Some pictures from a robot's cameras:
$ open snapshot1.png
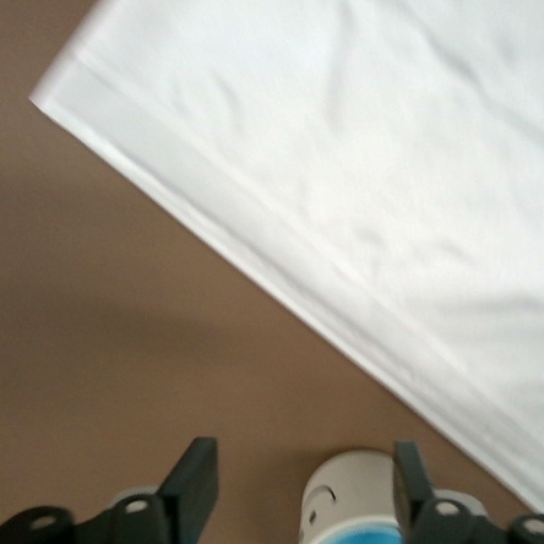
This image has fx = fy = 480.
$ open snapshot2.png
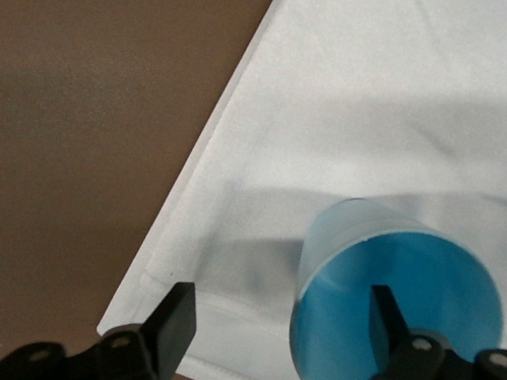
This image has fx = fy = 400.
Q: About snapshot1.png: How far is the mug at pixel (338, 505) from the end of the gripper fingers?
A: 4.8 inches.
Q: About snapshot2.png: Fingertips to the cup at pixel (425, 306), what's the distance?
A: 2.6 inches.
